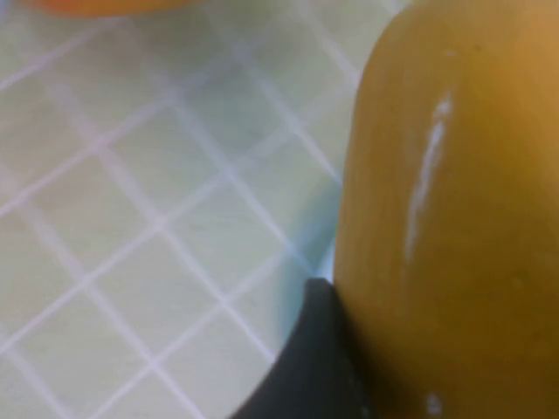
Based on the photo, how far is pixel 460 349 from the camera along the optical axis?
0.089m

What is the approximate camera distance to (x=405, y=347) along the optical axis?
9.5 cm

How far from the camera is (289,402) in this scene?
0.246 feet

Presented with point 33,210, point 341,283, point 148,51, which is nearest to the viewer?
point 341,283

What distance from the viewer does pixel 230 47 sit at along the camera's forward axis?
0.893 ft

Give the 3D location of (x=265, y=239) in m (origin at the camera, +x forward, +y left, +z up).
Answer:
(0.259, 0.006, -0.009)

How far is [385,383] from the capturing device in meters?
0.101

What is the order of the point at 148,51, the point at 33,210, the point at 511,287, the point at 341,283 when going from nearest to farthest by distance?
the point at 511,287 → the point at 341,283 → the point at 33,210 → the point at 148,51

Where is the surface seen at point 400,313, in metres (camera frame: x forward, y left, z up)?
(0.095, -0.022, -0.017)

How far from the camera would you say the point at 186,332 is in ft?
0.808

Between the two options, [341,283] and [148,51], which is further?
[148,51]

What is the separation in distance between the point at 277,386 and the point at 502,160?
1.92 inches

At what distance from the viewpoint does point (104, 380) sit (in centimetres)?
23.8

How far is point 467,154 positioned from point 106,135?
8.10 inches

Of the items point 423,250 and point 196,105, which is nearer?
point 423,250

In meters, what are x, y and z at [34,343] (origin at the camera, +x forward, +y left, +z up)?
(0.237, 0.108, -0.054)

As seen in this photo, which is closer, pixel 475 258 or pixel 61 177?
pixel 475 258

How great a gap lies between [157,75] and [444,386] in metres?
0.217

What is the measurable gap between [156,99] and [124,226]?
6.4 centimetres

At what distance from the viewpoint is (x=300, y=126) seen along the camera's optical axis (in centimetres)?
27.1

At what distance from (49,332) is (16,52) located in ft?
0.434

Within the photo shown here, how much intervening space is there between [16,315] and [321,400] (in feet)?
0.667

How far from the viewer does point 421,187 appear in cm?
8.9
